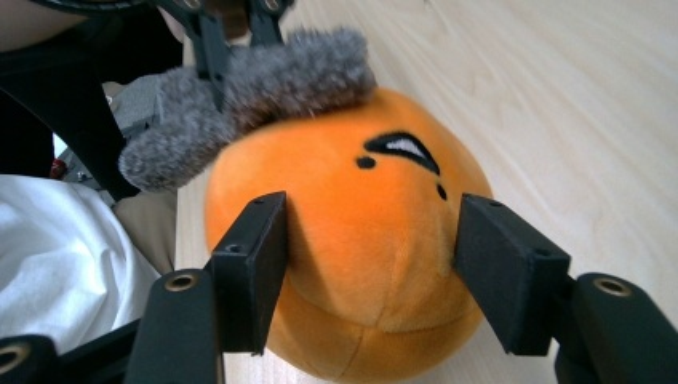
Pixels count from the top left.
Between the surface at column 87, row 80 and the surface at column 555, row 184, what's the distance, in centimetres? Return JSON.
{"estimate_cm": 47.0}

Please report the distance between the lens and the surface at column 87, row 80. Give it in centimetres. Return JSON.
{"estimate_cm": 39.0}

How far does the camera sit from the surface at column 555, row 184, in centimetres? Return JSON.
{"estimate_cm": 20.9}

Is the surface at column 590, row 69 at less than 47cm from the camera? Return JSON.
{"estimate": true}

